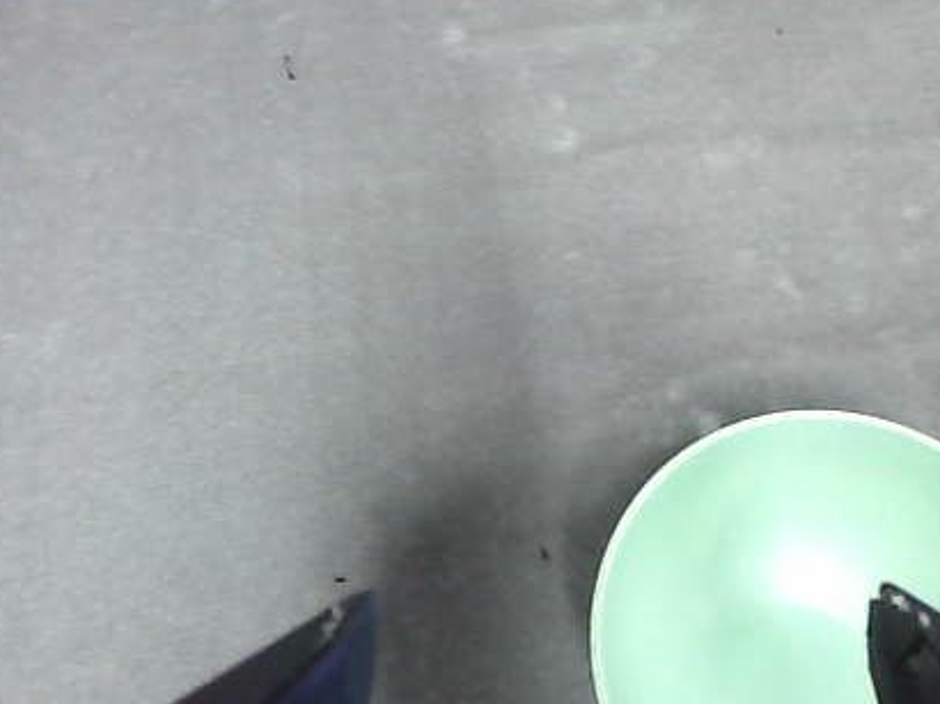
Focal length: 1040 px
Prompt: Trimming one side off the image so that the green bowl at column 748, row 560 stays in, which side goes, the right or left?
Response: left

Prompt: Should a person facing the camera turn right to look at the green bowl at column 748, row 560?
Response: no

